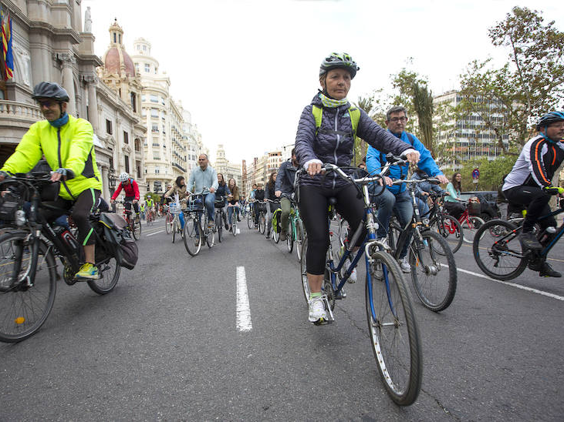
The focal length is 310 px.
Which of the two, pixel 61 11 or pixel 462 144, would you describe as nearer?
pixel 61 11

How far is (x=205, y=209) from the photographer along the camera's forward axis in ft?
23.3

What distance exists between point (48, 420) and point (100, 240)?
87.4 inches

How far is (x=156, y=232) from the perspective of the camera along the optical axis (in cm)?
1333

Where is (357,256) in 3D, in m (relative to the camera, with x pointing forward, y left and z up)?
(2.38, -0.57, -0.35)

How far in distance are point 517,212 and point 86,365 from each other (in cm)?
539

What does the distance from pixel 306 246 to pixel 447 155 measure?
27.8 m

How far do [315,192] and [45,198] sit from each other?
2494 mm

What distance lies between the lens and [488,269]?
443cm

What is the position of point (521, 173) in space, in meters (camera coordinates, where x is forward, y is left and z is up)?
(4.18, -3.08, 0.48)

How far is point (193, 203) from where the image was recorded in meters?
6.90

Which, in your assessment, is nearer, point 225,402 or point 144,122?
point 225,402

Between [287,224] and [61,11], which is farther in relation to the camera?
[61,11]

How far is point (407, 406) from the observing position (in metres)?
1.65

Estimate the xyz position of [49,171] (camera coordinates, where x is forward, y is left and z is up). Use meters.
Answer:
(2.95, 2.31, 0.39)

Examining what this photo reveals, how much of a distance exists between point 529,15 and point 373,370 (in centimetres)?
1859

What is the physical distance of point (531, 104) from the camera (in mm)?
15308

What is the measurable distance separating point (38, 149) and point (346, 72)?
10.2 feet

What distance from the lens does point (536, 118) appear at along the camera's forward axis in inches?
610

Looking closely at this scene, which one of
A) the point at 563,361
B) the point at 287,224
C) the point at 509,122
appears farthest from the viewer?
the point at 509,122

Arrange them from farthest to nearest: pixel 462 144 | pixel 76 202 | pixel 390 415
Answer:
pixel 462 144, pixel 76 202, pixel 390 415

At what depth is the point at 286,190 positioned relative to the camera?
6053mm

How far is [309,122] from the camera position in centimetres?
257
